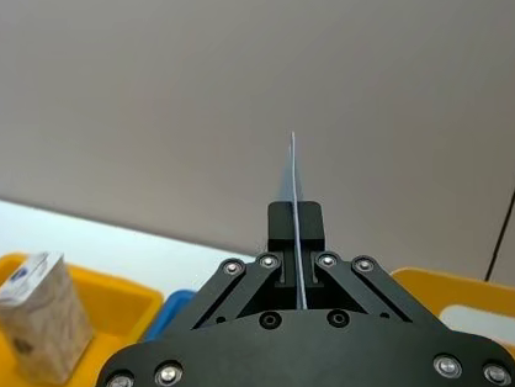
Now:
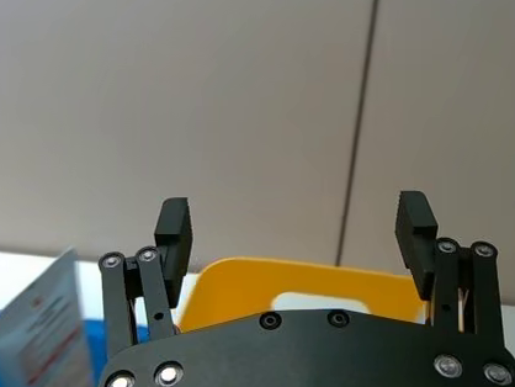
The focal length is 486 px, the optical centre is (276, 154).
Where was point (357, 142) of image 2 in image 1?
out of view
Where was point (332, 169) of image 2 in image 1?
[493, 193]
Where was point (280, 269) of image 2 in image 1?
[457, 284]
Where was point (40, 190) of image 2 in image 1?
[215, 188]
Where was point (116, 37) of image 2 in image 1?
[309, 60]
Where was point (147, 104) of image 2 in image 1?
[326, 120]
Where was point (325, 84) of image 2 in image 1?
[500, 114]
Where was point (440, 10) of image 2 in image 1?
out of view
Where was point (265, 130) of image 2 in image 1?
[434, 151]
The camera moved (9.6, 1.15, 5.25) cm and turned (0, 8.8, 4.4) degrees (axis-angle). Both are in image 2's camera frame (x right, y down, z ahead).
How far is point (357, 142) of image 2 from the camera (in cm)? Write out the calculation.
Match in image 1: out of view, so can't triangulate
Estimated depth ≈ 47.6 cm
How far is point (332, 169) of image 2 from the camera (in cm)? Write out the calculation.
Match in image 1: (493, 193)
Lens distortion: small
With the camera's turn undone = (493, 193) rotated by (0, -8.8, -4.4) degrees = (411, 178)
Disparity in x = 411 - 332 = 79 px
Pixels from centre = 411 - 276 = 135 px
Depth = (focal length * move right - pixels from centre * move ahead) / disparity = (486 * 9.6 - 135 * 5.25) / 79 = (4665.6 - 708.75) / 79 = 3956.85 / 79 = 50.1 cm
